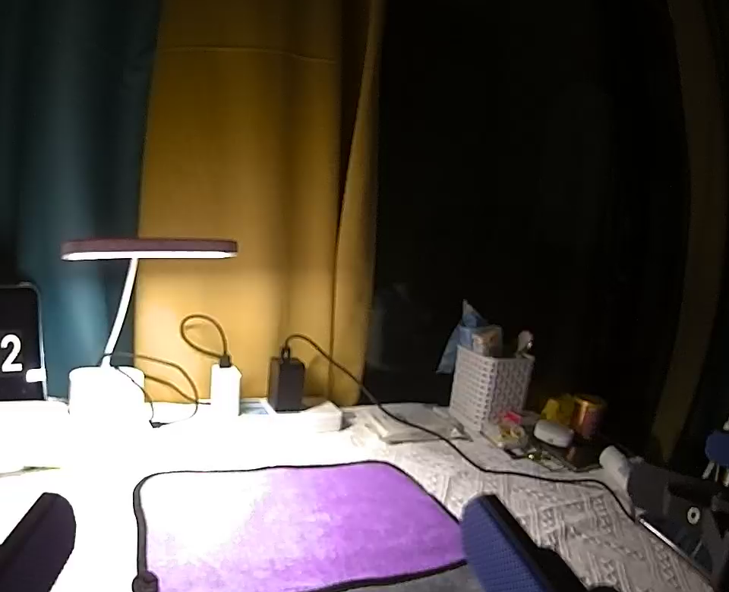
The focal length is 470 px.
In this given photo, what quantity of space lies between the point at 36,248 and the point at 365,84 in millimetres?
465

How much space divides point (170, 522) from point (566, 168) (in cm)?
96.0

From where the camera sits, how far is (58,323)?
497mm

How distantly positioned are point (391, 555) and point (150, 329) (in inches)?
16.35

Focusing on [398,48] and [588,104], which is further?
[588,104]

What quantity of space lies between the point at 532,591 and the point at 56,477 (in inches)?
17.82

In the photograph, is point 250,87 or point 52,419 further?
point 250,87

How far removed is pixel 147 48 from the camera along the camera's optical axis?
498mm

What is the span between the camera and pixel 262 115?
0.544 meters

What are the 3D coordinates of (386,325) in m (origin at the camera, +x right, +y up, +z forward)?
(0.035, -0.044, 0.716)

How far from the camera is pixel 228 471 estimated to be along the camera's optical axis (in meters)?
0.446

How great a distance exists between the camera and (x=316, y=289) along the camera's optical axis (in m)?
0.634

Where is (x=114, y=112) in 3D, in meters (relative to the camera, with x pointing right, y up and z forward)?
(-0.297, 0.245, 0.495)

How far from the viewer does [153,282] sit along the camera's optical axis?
21.79 inches

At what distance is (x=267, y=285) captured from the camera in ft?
1.988

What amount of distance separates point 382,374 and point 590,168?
704 millimetres

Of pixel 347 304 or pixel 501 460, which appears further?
pixel 347 304

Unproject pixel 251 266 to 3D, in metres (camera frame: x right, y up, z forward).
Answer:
(-0.145, 0.040, 0.592)

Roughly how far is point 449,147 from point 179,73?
0.432 metres

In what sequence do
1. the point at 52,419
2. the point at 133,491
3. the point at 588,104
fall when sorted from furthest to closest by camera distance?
the point at 588,104
the point at 52,419
the point at 133,491

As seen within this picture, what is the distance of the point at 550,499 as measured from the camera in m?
0.482

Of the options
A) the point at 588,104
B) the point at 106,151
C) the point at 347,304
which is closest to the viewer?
the point at 106,151

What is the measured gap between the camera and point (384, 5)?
532mm
